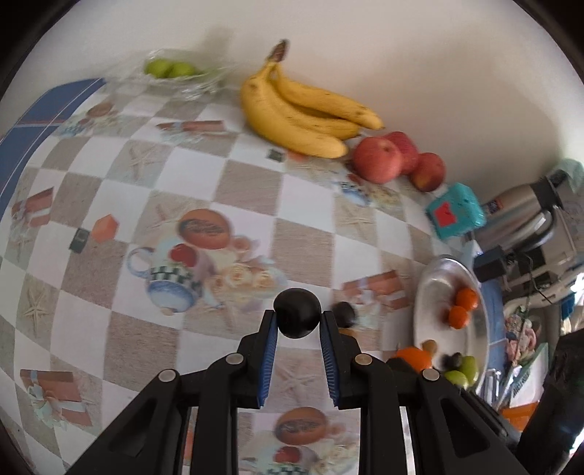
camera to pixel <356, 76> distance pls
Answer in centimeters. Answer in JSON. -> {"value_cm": 27.5}
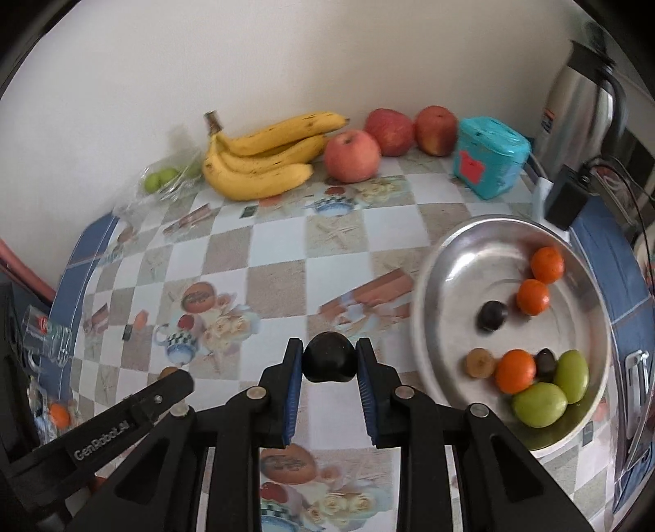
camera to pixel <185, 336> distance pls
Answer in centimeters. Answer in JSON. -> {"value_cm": 24.5}
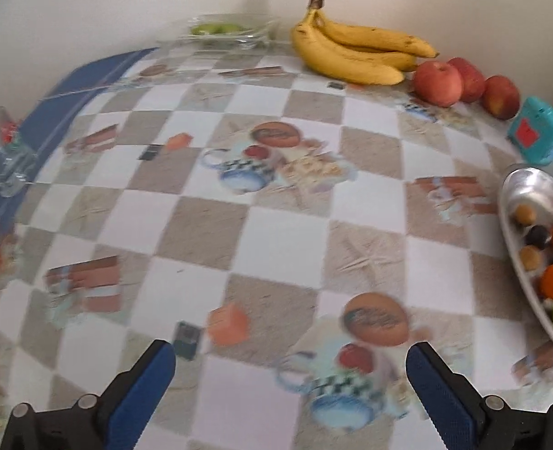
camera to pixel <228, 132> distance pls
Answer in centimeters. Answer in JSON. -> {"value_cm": 28.5}
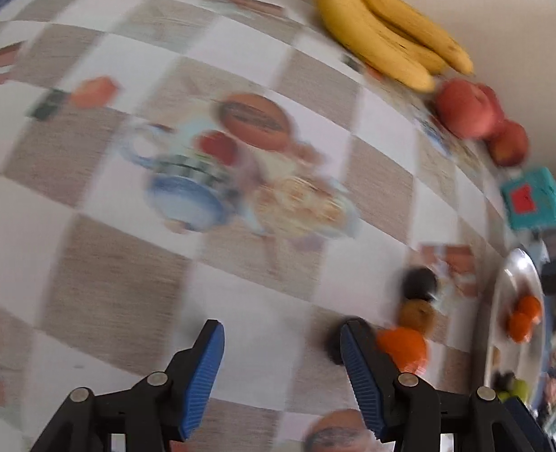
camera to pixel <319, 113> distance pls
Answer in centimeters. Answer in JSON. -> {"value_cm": 18.3}
